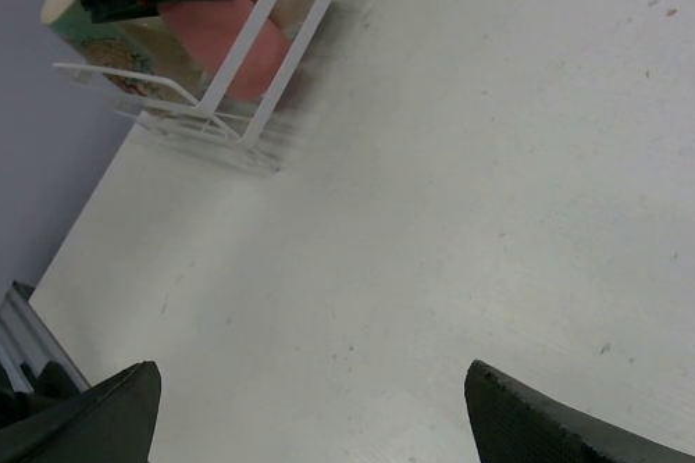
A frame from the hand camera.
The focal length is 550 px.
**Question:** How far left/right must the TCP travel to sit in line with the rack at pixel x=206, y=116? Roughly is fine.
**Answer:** left: 9 cm

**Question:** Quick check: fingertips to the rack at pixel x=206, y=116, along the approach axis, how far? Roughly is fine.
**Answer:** 33 cm

